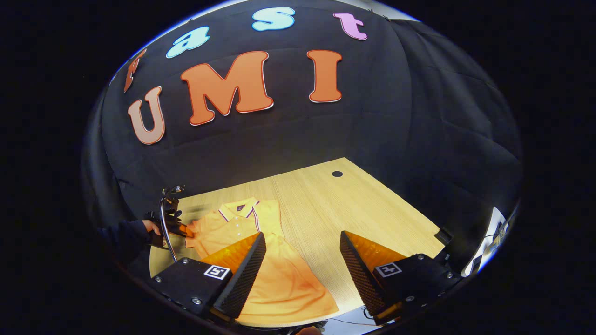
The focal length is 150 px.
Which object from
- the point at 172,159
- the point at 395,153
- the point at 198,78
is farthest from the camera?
the point at 395,153

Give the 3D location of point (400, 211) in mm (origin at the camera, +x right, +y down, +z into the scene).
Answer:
(372, 168, 433)

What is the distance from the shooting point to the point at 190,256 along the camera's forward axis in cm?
33.0

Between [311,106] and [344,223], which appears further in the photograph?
[311,106]

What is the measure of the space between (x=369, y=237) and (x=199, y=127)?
78.2 centimetres

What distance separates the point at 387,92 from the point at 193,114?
0.881m

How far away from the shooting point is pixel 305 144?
2.347 ft

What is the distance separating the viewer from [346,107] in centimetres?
63.7

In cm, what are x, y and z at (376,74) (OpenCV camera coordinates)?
(38.5, -54.7, 51.0)

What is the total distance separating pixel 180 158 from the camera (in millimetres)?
549

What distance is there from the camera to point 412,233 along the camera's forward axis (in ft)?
1.116

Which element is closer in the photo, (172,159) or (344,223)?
(344,223)

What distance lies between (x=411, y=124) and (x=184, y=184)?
3.960 feet

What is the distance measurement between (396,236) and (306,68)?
30.25 inches

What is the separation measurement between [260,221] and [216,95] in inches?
22.43

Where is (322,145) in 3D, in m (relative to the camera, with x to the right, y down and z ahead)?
(0.121, -0.149, 0.750)

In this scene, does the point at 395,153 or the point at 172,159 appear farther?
the point at 395,153

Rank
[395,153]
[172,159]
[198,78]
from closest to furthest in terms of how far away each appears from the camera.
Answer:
[198,78], [172,159], [395,153]

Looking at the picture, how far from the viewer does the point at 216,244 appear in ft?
1.255

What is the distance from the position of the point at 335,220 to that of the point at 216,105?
2.161 feet

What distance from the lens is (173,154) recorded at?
52.4cm

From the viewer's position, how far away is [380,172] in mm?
776

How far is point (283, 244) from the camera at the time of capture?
39.8cm
